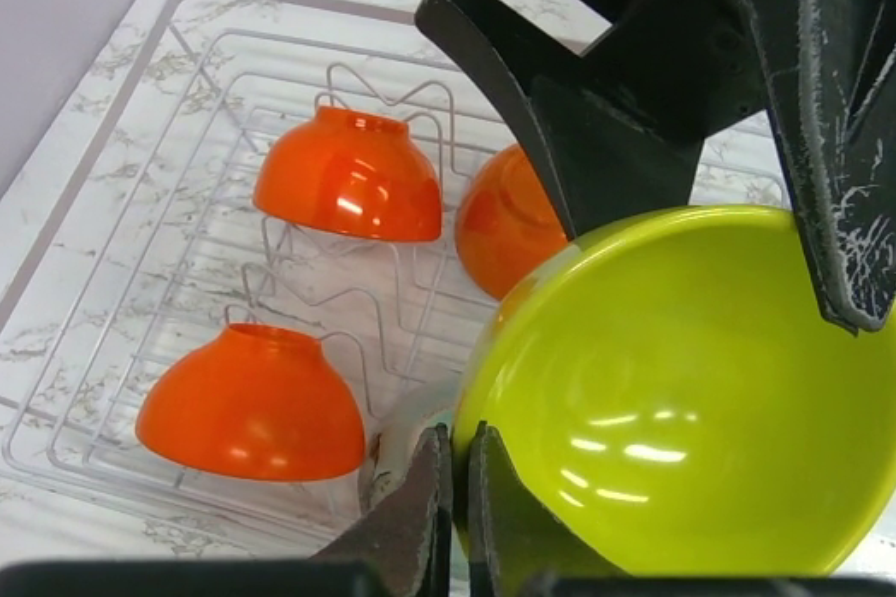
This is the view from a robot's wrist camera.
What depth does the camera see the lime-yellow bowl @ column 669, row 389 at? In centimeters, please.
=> 19.2
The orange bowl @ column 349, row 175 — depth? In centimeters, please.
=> 34.9
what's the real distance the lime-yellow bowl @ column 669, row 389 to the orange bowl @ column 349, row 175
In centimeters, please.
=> 22.4
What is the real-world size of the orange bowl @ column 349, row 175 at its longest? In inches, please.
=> 3.8
